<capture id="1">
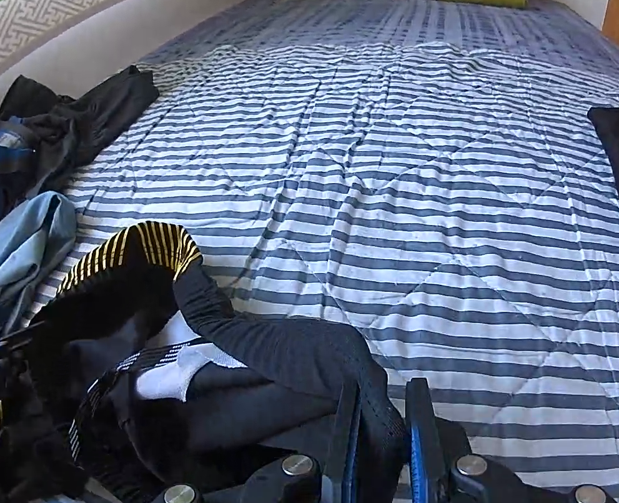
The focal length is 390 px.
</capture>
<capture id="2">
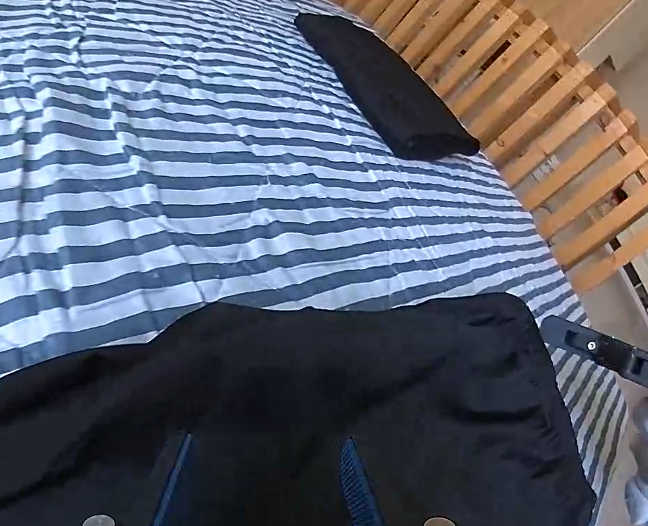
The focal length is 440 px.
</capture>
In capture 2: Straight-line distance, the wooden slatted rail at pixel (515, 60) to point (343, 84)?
0.400 meters
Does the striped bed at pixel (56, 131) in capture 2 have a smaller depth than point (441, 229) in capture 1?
yes
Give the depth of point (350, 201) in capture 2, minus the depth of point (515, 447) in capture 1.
0.148 meters
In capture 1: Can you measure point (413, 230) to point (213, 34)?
0.982 meters
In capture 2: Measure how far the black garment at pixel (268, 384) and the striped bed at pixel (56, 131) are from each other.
0.185 meters
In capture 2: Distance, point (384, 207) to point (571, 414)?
0.286 meters
